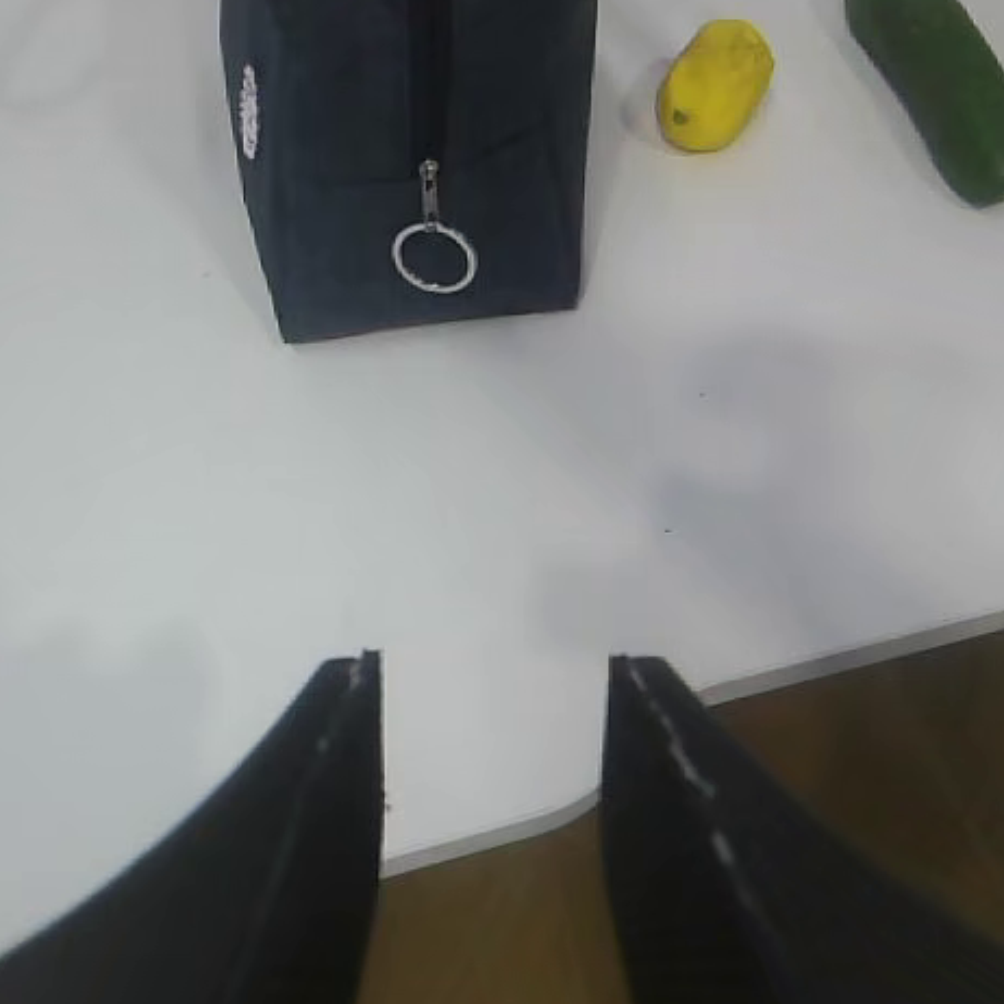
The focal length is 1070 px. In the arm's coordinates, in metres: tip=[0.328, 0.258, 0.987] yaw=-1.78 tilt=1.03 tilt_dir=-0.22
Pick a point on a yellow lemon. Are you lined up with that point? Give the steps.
Yellow lemon: pixel (718, 81)
Where the gripper would land if lowered straight down: below the picture
Offset right in the picture ≈ 0.104 m
Offset up in the picture ≈ 0.369 m
Picture right, in the arm's axes = (cos(yaw), sin(yaw)) = (cos(-1.78), sin(-1.78)) = (-0.208, -0.978)
Picture up, in the arm's axes = (-sin(yaw), cos(yaw)) = (0.978, -0.208)
Move = offset right * picture right + offset up * picture up = 0.104 * (-0.208, -0.978) + 0.369 * (0.978, -0.208) = (0.339, -0.178) m
New position = tip + move = (0.328, 0.258) + (0.339, -0.178) = (0.667, 0.080) m
Distance to move = sqrt(0.339^2 + (-0.178)^2) = 0.383 m
Lined up (within 0.02 m)? 0.383 >= 0.02, so no
